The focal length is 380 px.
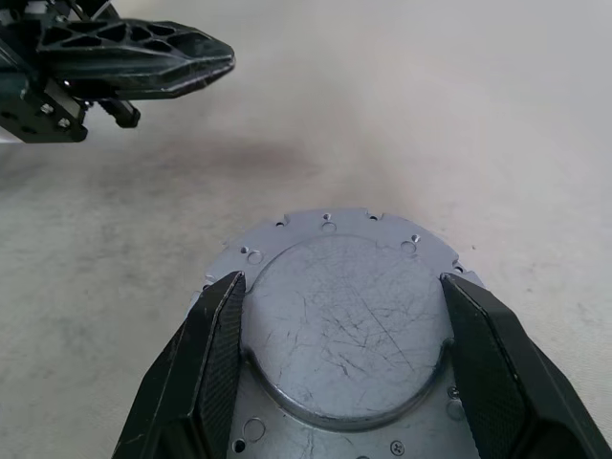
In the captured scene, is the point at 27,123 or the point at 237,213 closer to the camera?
the point at 27,123

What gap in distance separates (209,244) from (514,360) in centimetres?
14.2

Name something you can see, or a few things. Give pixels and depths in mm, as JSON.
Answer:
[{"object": "lid", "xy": [339, 316], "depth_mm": 99}]

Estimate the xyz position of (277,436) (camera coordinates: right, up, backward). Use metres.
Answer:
(-0.005, -0.046, -0.083)

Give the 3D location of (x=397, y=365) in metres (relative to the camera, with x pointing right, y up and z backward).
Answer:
(0.023, -0.032, -0.090)

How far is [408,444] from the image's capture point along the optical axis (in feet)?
0.267

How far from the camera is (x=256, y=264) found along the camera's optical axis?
113mm

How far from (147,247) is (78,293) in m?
0.035

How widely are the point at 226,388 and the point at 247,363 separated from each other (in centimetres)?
1.5

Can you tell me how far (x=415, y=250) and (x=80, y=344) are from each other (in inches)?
5.23

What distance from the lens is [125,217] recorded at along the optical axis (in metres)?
0.198

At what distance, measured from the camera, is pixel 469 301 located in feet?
0.288

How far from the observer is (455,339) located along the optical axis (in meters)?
0.092

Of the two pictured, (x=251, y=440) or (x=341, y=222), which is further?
(x=341, y=222)

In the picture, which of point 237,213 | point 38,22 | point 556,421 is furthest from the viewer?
point 237,213

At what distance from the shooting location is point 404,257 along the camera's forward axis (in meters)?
0.111

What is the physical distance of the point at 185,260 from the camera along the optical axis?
17.6 cm

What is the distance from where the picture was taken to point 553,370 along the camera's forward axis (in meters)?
0.067
